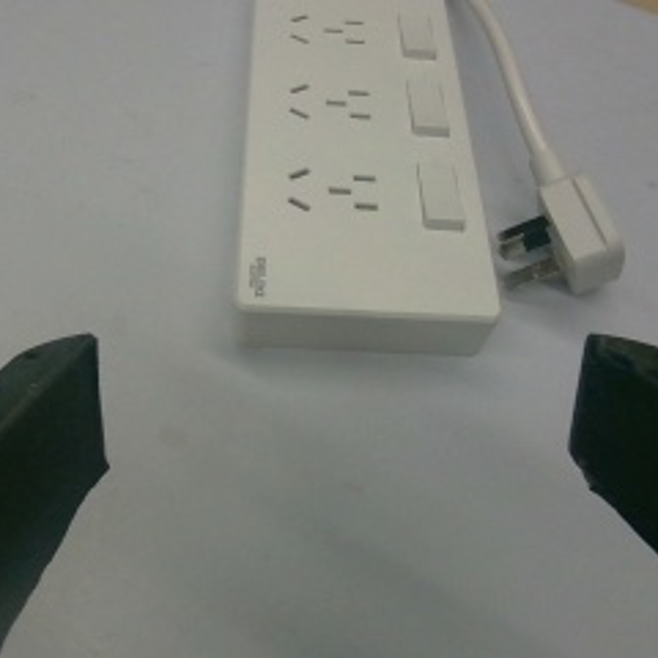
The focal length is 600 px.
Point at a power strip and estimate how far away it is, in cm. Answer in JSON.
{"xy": [366, 253], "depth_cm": 19.7}
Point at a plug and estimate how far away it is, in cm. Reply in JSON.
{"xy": [574, 231], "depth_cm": 19.9}
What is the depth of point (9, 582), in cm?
7.1
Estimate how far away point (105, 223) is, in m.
0.226
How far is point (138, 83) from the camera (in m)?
0.263
